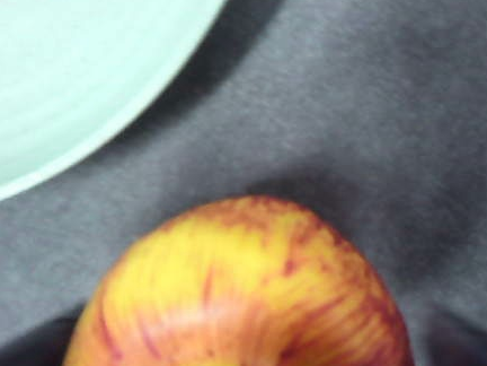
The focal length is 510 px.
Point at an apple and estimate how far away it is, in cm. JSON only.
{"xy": [241, 322], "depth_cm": 8.2}
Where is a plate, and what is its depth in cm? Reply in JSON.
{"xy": [15, 60], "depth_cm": 14.0}
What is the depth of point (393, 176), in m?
0.141
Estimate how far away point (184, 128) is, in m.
0.143
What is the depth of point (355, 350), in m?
0.083
